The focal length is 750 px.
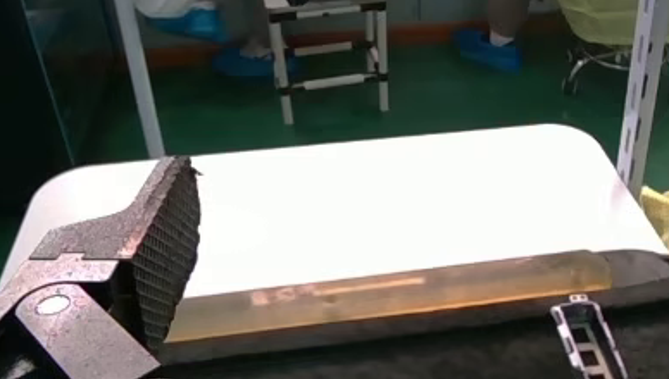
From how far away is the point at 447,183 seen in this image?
0.723 meters

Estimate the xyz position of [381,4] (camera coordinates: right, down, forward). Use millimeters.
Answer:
(140, -538, 2146)

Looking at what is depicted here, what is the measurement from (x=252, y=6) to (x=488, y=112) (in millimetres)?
830

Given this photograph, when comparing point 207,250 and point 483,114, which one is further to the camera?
point 483,114

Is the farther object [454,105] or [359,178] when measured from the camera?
[454,105]

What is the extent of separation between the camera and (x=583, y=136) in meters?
0.783

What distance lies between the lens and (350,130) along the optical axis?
231.2 cm

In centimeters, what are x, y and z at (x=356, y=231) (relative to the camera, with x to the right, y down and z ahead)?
(2.1, 3.7, 67.3)

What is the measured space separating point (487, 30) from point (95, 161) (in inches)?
55.57

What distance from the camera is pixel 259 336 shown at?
0.563m

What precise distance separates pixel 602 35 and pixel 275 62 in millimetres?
985

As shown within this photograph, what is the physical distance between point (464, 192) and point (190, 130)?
1748 millimetres

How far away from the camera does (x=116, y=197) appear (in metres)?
0.752

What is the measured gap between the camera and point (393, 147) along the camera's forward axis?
77.7 centimetres

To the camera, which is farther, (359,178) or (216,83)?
(216,83)

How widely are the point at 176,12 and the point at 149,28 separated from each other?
98.2cm

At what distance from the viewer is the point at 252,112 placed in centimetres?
242.7

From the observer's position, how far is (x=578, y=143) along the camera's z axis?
2.535 ft

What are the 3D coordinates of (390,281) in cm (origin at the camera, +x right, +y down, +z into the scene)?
(4.6, 7.3, 60.6)

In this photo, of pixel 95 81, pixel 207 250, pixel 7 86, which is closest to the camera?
pixel 207 250

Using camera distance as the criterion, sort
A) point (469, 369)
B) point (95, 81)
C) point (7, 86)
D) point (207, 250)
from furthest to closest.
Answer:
point (95, 81), point (7, 86), point (207, 250), point (469, 369)

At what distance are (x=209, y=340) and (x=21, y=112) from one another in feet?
4.844

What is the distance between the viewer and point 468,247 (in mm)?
650
